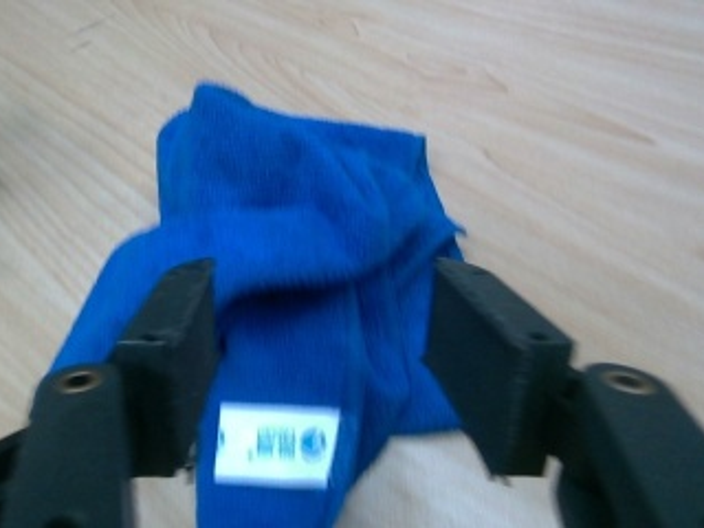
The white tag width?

0.8 inches

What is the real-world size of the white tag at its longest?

1.3 inches

